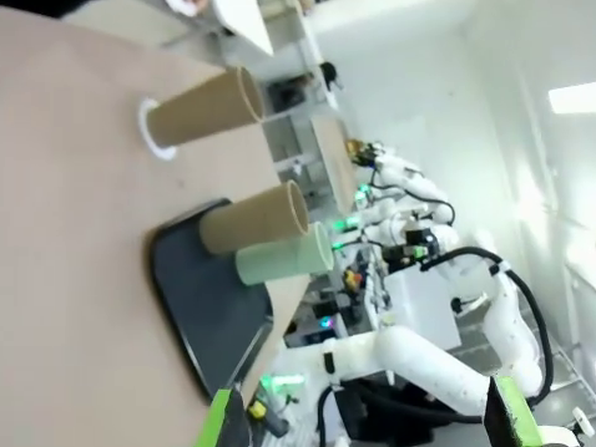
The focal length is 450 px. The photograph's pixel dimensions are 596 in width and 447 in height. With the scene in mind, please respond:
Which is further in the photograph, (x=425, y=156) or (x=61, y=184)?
(x=425, y=156)

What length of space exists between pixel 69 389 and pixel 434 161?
204.80 inches

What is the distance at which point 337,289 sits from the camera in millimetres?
2587

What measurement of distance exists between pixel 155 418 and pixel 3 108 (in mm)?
362

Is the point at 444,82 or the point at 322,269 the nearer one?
the point at 322,269

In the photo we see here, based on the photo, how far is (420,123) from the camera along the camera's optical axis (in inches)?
201.83

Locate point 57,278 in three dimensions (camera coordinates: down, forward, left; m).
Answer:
(0.050, 0.392, 0.230)

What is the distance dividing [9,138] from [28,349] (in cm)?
19.4

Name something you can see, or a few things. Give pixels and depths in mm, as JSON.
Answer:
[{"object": "coaster", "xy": [165, 153], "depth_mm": 668}]

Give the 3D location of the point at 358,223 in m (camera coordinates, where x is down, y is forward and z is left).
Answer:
(-0.001, 2.924, -0.388)

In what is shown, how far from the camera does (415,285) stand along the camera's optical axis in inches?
108.02

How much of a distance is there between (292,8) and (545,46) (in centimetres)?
211.4

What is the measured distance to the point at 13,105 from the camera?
0.380 metres

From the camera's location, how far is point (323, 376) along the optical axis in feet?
3.675

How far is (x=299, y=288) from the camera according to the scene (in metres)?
1.139

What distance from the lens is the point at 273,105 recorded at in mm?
5045

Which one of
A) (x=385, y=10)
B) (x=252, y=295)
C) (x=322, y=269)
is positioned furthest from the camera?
(x=385, y=10)

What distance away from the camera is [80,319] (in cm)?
40.7
